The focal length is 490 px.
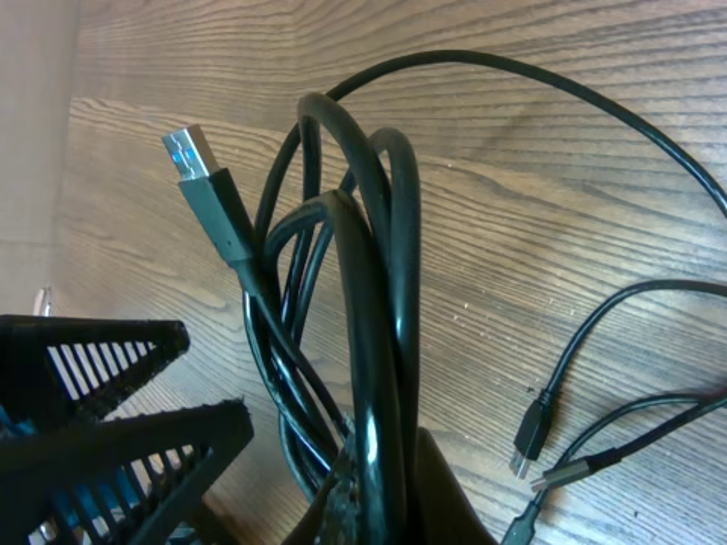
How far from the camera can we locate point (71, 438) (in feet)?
0.467

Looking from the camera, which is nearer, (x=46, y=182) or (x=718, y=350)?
(x=718, y=350)

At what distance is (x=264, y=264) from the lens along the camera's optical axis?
14.5 cm

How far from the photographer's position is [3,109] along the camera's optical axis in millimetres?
713

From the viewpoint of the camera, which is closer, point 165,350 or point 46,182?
point 165,350

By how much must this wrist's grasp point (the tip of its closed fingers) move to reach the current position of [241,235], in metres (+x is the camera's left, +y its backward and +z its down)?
(0.041, -0.046, -0.045)

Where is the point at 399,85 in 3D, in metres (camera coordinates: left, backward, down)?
(-0.025, -0.332, -0.127)

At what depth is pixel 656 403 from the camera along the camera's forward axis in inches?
8.86

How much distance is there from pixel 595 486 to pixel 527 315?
9.5cm

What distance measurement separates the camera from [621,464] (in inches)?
9.31

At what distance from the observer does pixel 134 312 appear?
23.61 inches

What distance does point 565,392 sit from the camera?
0.256m

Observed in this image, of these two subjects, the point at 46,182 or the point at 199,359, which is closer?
the point at 199,359

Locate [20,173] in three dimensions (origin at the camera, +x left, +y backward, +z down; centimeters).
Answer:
(49.9, -75.4, -14.5)

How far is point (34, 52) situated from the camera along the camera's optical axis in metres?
0.707

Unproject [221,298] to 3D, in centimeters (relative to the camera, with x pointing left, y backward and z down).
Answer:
(13.2, -47.6, 2.5)

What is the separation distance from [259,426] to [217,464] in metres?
0.278

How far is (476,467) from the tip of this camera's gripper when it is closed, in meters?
0.223

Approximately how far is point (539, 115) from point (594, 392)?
0.500 ft

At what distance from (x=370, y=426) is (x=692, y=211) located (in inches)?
8.52

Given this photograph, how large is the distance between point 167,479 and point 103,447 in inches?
1.15

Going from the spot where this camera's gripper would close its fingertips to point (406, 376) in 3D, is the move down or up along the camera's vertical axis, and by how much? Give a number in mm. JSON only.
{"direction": "up", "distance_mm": 18}

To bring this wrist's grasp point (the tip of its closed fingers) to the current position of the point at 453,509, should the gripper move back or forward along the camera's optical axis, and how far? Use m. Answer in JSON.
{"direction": "back", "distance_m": 0.033}

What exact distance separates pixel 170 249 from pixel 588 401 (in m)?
0.445

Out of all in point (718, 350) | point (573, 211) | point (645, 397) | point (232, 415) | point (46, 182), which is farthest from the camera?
point (46, 182)

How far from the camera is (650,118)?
0.227 metres

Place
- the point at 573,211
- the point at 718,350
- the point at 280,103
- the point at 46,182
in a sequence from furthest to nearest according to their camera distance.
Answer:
the point at 46,182
the point at 280,103
the point at 573,211
the point at 718,350
